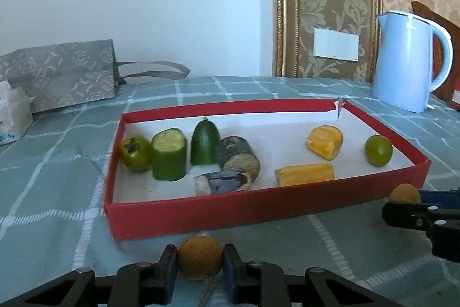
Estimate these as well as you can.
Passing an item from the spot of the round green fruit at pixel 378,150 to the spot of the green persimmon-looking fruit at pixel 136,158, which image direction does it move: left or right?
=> left
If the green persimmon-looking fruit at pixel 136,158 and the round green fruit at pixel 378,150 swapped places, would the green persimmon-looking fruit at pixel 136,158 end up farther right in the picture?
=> yes
